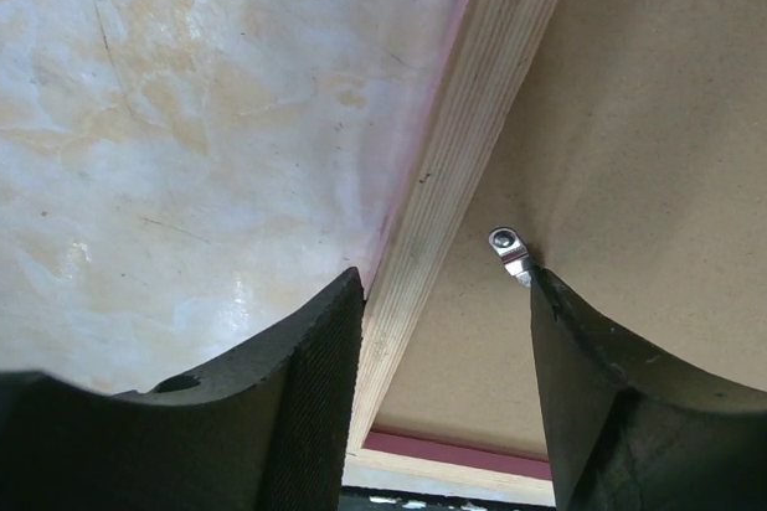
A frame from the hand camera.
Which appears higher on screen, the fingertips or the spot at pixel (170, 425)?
the fingertips
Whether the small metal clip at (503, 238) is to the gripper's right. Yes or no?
yes
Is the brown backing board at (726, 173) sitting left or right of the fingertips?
right
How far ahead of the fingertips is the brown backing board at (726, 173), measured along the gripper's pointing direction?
about 12 millimeters
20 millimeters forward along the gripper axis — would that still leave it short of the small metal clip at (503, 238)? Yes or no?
no
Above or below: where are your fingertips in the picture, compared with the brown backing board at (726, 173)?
below
